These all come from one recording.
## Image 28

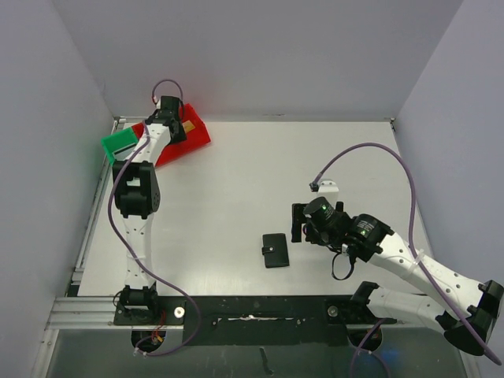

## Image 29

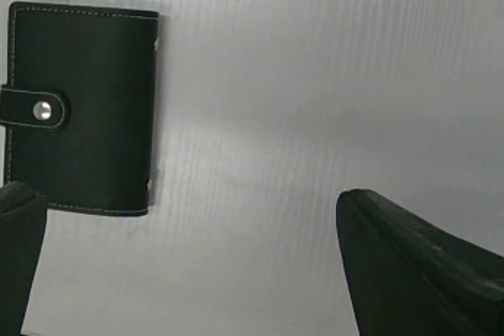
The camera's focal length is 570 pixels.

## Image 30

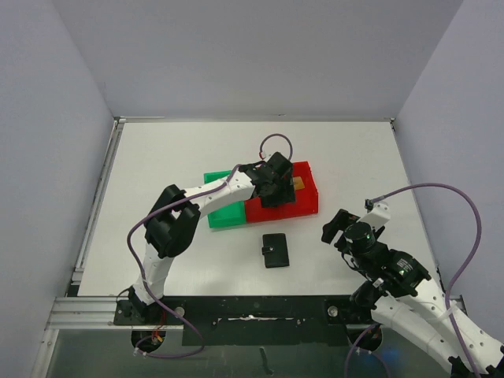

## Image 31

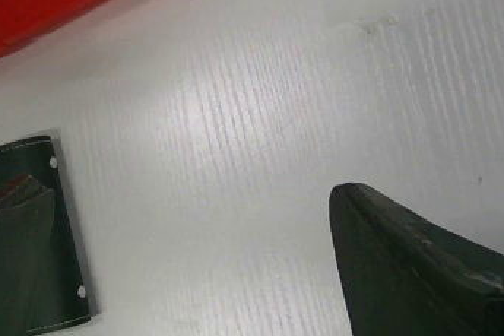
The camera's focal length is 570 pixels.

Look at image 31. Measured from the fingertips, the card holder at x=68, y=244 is 181 mm away.
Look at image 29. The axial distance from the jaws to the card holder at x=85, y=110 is 105 mm.
